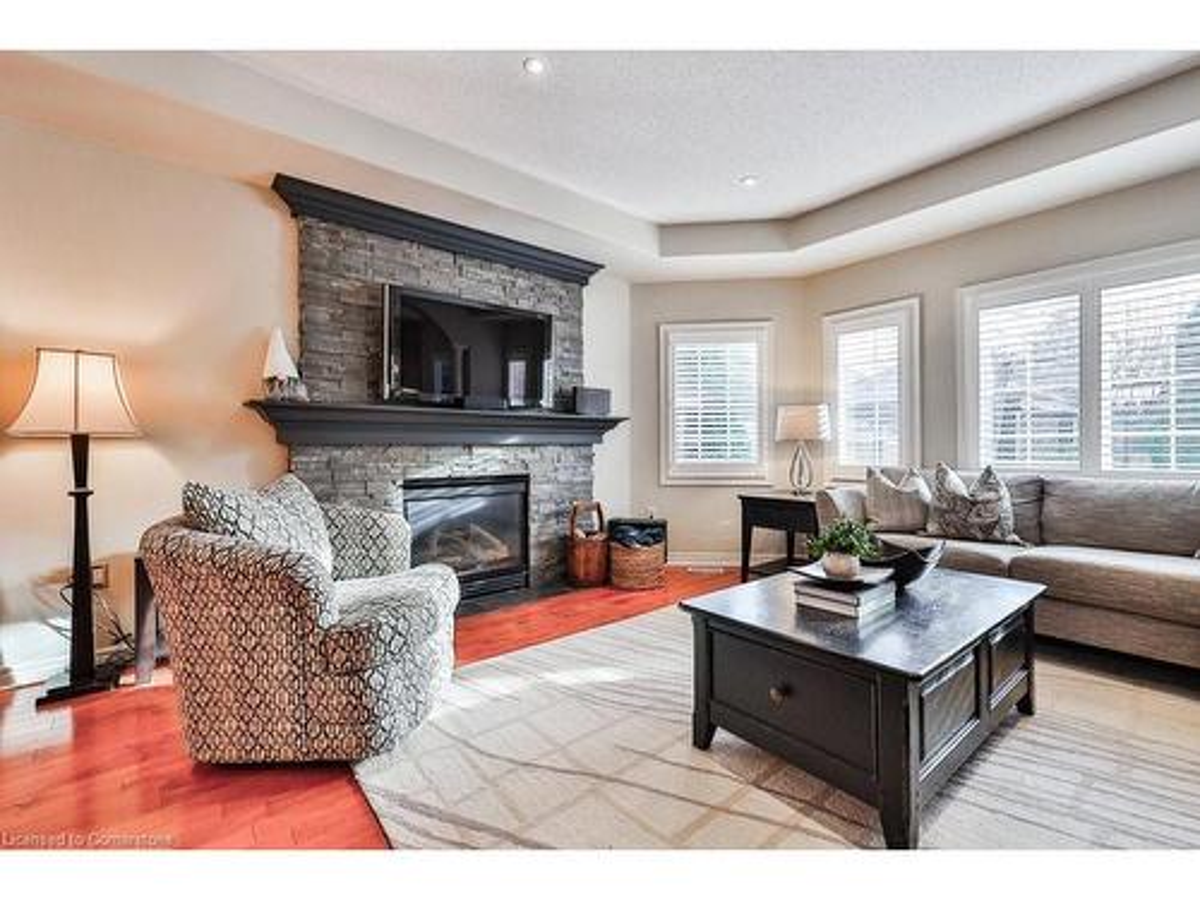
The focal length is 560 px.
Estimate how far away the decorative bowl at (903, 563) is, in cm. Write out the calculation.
Edges: (863, 562), (940, 561)
Actual size ≈ 27.8 cm
Size in the image = √((940 - 863)² + (562 - 561)²) = 77 px
Distance from the camera = focal length · actual size / size in the image = 560 · 27.8 / 77 = 202.2 cm
